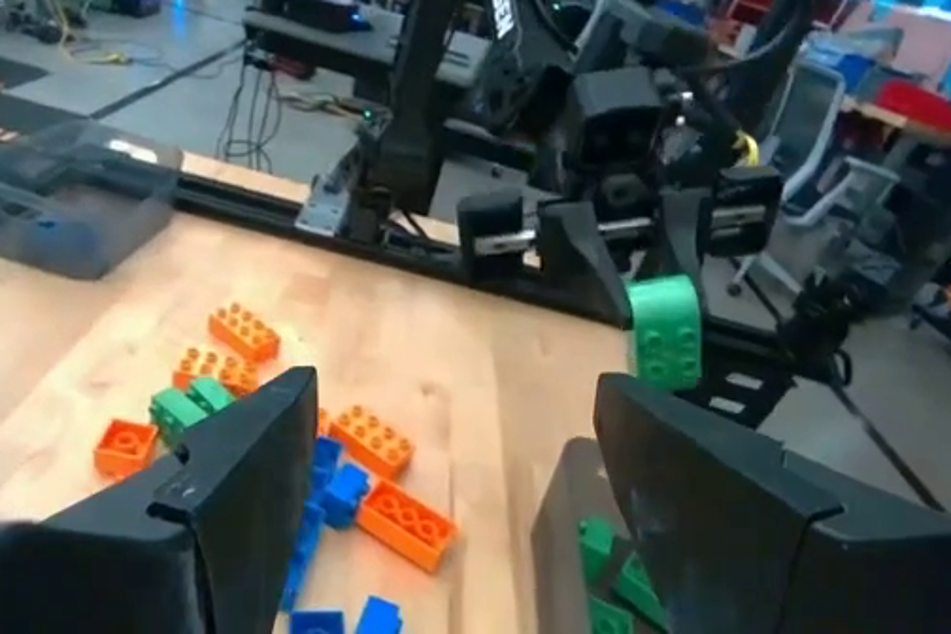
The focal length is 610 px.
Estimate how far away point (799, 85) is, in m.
3.11
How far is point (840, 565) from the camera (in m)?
0.05
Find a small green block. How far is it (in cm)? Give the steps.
Position in the image: (597, 533)
Edge pixels: (597, 517), (597, 582)
Apparent size = 582 − 517 = 65 px
Real size ≈ 4.6 cm
Distance from the camera = focal length × real size / apparent size = 610 × 4.6 / 65 = 43.2 cm
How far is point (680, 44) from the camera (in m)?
0.37
